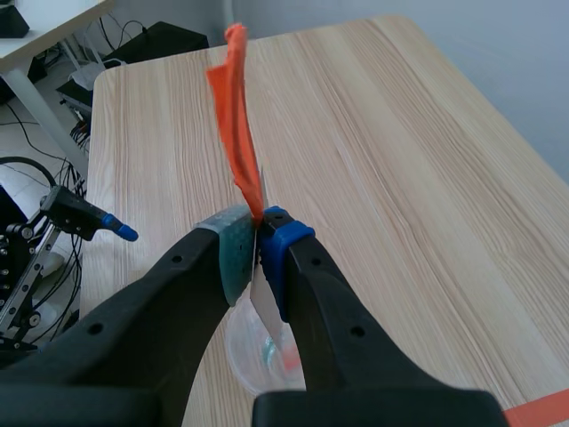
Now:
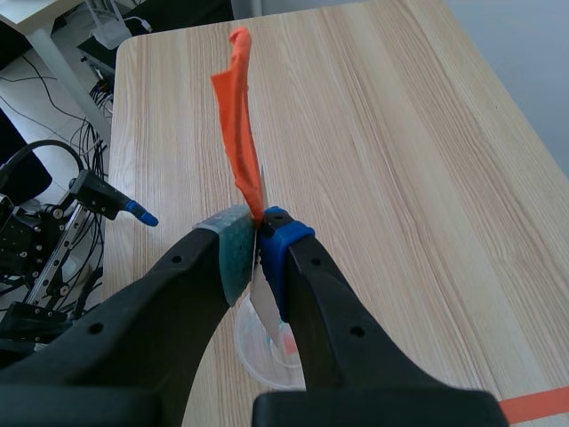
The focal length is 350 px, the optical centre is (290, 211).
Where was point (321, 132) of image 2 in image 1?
[304, 143]
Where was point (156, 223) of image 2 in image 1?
[136, 237]
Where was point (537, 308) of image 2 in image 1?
[546, 300]
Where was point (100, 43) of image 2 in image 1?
[80, 84]
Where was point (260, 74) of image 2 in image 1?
hidden
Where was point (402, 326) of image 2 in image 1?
[408, 331]
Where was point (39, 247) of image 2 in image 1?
[5, 272]
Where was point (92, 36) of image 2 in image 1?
[71, 79]
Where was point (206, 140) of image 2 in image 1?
[188, 160]
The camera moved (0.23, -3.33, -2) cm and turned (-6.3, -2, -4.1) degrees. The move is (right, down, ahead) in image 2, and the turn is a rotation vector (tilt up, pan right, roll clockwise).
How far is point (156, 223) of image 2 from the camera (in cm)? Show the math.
Same point in image 1: (136, 237)
Lens distortion: small
Without the rotation = (136, 237) rotated by (6.3, 2, 4.1) degrees = (150, 188)
Shift in y = 188 - 223 = -35 px
Pixels from centre = 188 - 211 = -23 px
Depth = (focal length * move down - pixels from centre * move ahead) / shift = (350 * (-3.33) - (-23) * (-2)) / (-35) = (-1165.5 - 46) / (-35) = -1211.5 / (-35) = 34.6 cm
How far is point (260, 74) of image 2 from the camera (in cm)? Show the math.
Same point in image 1: hidden, so can't triangulate
Estimated depth ~ 57.0 cm
